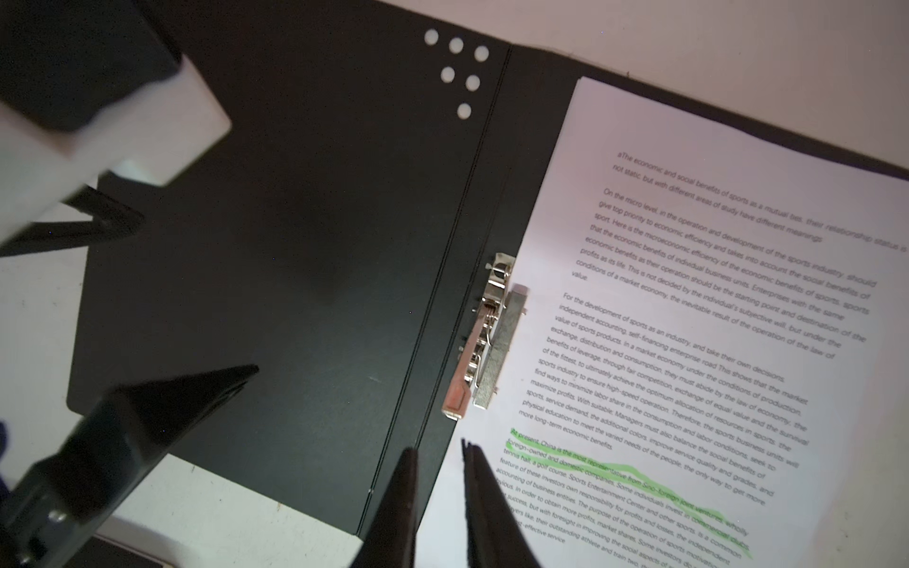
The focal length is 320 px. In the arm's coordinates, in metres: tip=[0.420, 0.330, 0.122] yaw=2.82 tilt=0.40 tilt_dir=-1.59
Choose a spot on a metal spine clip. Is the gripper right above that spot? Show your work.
Metal spine clip: at (481, 361)
Going straight down, the gripper lands at: (455, 355)
Error right in the picture ~ 0.016 m
Error up in the picture ~ -0.003 m
Picture right, in the arm's axes = (cos(yaw), sin(yaw)) = (cos(2.82), sin(2.82)) = (-0.949, 0.316)
Picture up, in the arm's axes = (-sin(yaw), cos(yaw)) = (-0.316, -0.949)
Move = error right * picture right + error up * picture up = 0.016 * (-0.949, 0.316) + (-0.003) * (-0.316, -0.949) = (-0.014, 0.008) m
New position = tip + move = (0.420, 0.330) + (-0.014, 0.008) = (0.406, 0.338) m
Length of the move = sqrt((-0.014)**2 + 0.008**2) = 0.016 m
Lined up (within 0.02 m)? 0.016 < 0.02, so yes
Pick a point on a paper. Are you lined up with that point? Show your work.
Paper: at (711, 270)
Going straight down, the gripper lands at: (455, 355)
Error right in the picture ~ 0.143 m
Error up in the picture ~ 0.050 m
Picture right, in the arm's axes = (cos(yaw), sin(yaw)) = (cos(2.82), sin(2.82)) = (-0.949, 0.316)
Picture up, in the arm's axes = (-sin(yaw), cos(yaw)) = (-0.316, -0.949)
Move = error right * picture right + error up * picture up = 0.143 * (-0.949, 0.316) + 0.050 * (-0.316, -0.949) = (-0.152, -0.002) m
New position = tip + move = (0.420, 0.330) + (-0.152, -0.002) = (0.268, 0.328) m
Length of the move = sqrt((-0.152)**2 + (-0.002)**2) = 0.152 m
Lined up (within 0.02 m)? 0.152 >= 0.02, so no
